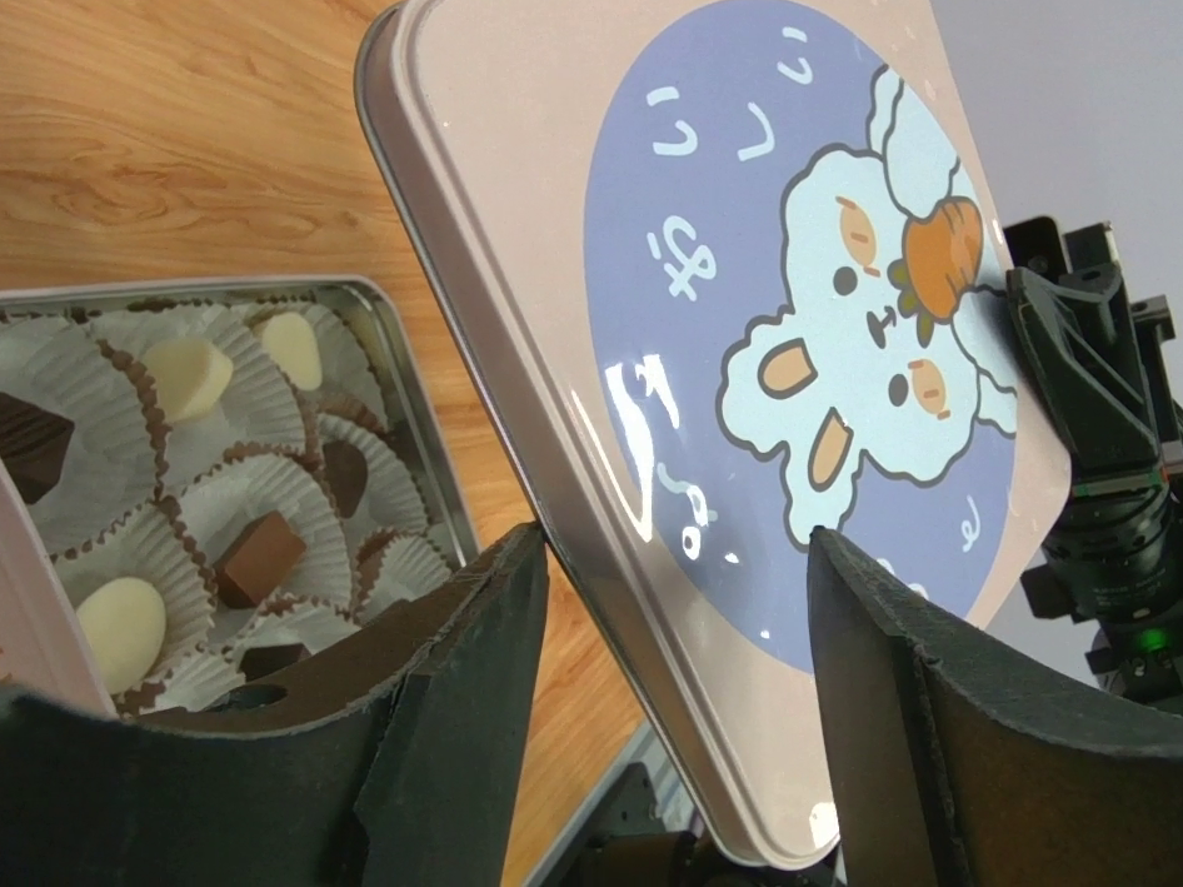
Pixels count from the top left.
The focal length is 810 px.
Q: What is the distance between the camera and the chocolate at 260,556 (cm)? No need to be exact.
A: Approx. 30 cm
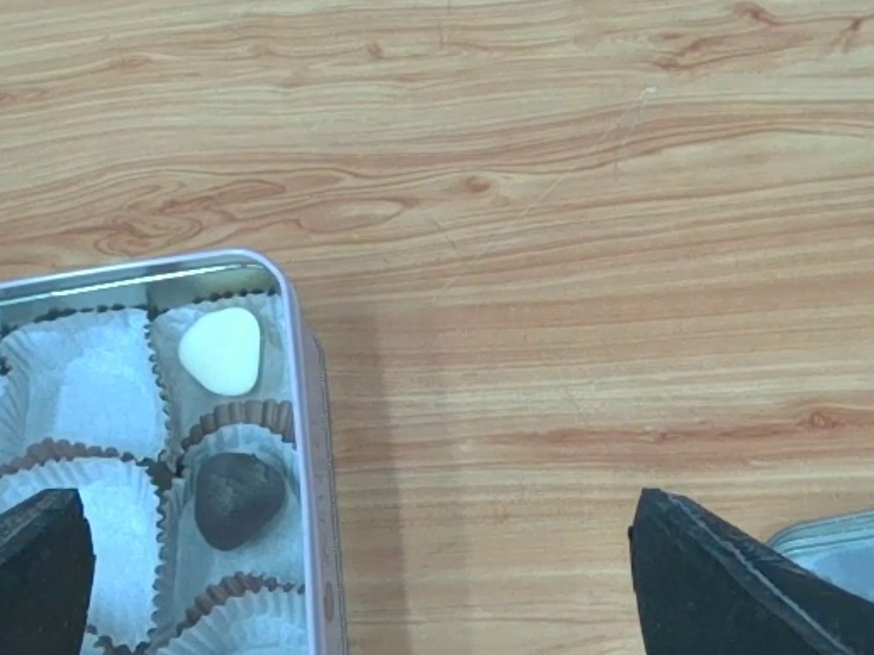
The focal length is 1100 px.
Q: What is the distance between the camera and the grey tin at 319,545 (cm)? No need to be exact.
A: Approx. 35 cm
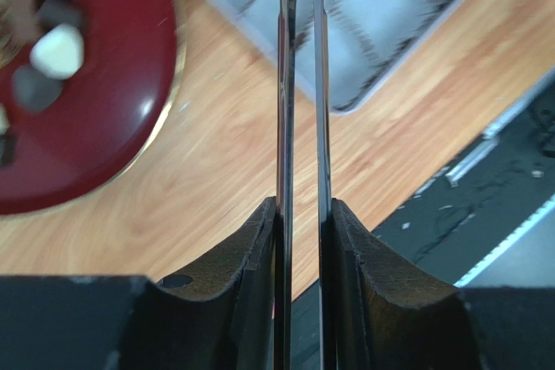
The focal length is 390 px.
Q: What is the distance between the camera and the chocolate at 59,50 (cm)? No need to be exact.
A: Approx. 28 cm
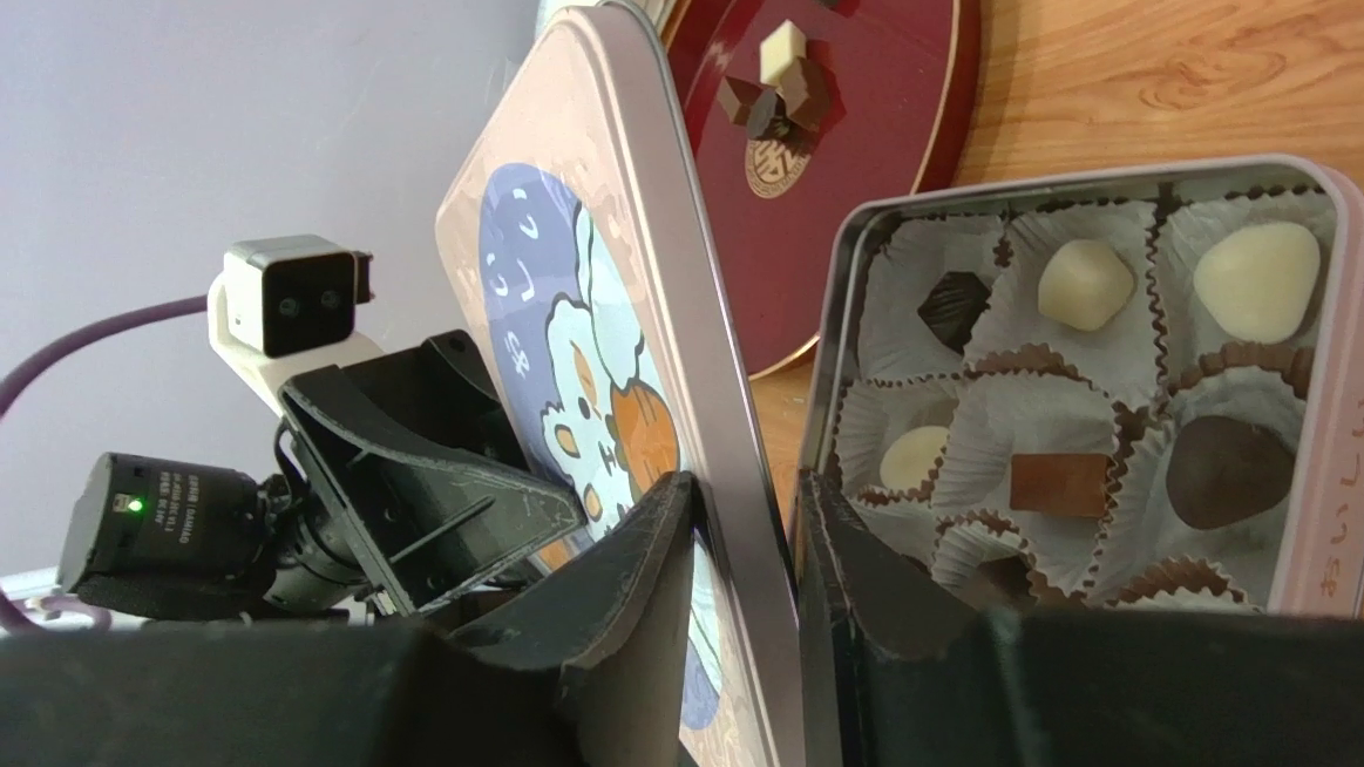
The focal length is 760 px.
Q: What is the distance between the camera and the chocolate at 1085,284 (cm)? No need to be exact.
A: Approx. 24 cm
